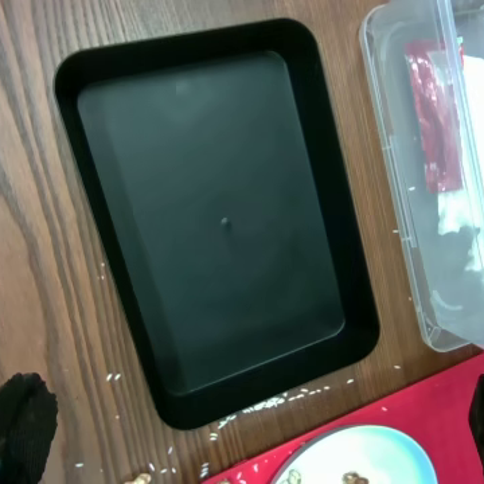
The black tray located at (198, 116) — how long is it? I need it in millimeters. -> 284 mm
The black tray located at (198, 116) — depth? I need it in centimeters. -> 33.9 cm
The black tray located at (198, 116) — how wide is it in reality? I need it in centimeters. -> 19.5 cm
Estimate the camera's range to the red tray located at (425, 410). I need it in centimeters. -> 42.6 cm
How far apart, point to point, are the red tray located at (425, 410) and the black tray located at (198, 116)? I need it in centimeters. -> 34.7 cm
